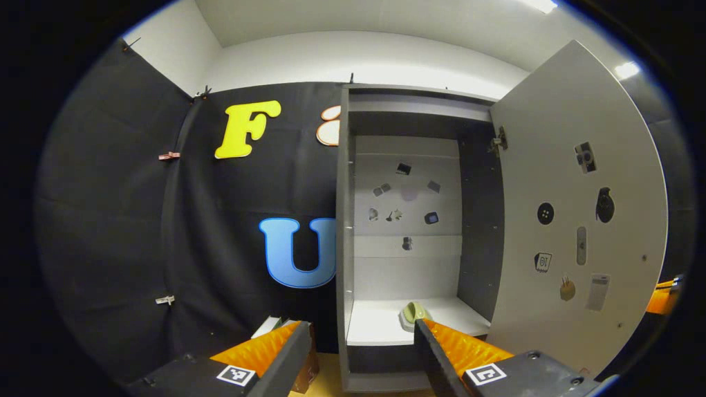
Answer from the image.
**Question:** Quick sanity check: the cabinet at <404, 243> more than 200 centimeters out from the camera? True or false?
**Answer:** False

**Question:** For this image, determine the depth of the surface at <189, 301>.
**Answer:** 68 centimeters

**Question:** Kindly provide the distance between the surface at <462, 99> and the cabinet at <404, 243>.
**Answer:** 52 centimeters

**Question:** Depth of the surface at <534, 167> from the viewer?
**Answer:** 30 centimeters

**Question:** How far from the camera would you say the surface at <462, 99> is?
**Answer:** 45 centimeters

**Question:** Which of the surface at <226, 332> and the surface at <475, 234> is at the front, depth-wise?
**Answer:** The surface at <475, 234>

